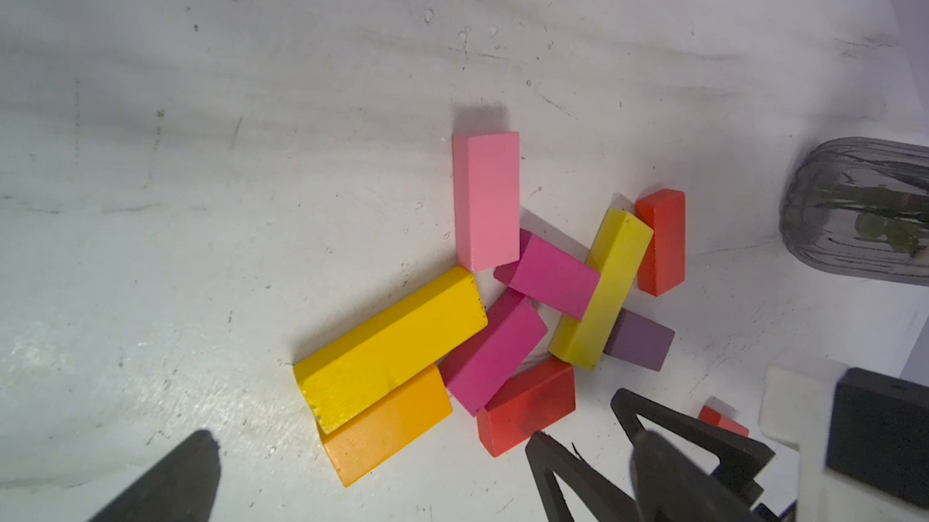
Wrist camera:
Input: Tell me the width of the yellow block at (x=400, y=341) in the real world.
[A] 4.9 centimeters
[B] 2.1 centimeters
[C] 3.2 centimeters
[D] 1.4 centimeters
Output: C
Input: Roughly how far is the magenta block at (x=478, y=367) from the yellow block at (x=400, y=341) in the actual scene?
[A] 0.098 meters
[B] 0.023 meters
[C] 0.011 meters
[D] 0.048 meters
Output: D
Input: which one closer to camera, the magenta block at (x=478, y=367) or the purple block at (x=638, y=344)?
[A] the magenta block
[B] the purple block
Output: A
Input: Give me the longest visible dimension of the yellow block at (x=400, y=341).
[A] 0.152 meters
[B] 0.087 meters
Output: B
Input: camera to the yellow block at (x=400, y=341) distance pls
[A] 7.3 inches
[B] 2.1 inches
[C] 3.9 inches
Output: A
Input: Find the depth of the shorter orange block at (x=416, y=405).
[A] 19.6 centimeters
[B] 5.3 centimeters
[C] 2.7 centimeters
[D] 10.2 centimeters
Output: A
